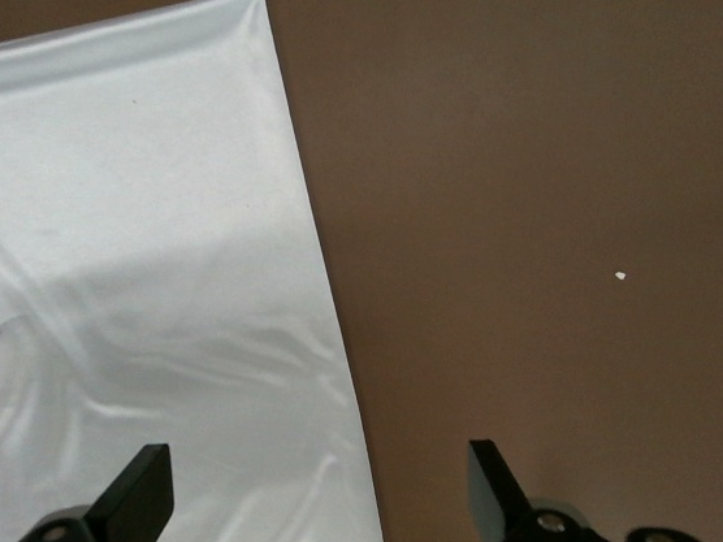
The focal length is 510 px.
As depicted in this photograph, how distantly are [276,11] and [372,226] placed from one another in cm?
22.7

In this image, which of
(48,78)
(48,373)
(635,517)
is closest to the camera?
(48,78)

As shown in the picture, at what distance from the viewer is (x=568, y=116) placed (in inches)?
19.55

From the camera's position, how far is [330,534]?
0.586m

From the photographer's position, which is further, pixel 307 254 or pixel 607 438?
pixel 607 438

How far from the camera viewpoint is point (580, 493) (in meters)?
0.585

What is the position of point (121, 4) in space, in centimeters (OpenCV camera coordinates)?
(-22.8, -25.3, 46.7)

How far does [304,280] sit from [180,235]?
13.6 centimetres

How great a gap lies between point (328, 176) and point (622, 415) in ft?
1.373

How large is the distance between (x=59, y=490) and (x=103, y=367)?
166 millimetres

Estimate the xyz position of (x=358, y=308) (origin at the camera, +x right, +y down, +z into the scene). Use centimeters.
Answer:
(-0.4, 4.0, 53.5)

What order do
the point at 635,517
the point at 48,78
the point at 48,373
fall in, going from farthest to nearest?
1. the point at 635,517
2. the point at 48,373
3. the point at 48,78

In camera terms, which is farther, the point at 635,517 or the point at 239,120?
the point at 635,517

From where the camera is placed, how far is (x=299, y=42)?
18.82 inches

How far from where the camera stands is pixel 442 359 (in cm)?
54.8

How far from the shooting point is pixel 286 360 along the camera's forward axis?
1.780 feet

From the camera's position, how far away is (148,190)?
503mm

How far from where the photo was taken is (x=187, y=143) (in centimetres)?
49.4

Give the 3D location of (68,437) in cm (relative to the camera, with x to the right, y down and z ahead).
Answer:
(-33.0, 18.7, 55.8)

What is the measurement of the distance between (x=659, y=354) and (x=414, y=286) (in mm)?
281

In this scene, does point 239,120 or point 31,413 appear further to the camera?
point 31,413

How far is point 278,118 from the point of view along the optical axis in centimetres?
49.1

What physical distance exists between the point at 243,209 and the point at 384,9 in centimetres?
23.7
